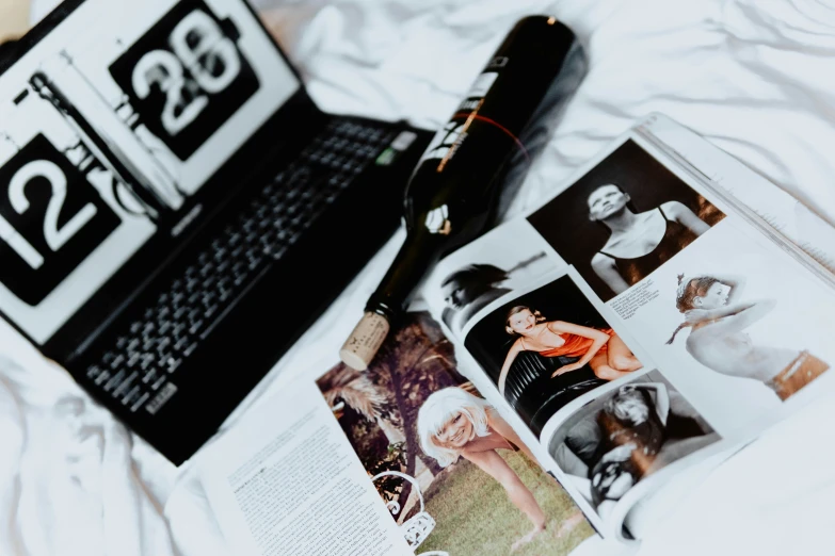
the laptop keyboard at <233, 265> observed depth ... 26 in
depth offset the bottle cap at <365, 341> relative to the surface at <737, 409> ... 3 in
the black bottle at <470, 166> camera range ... 23 in
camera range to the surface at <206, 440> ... 24 in
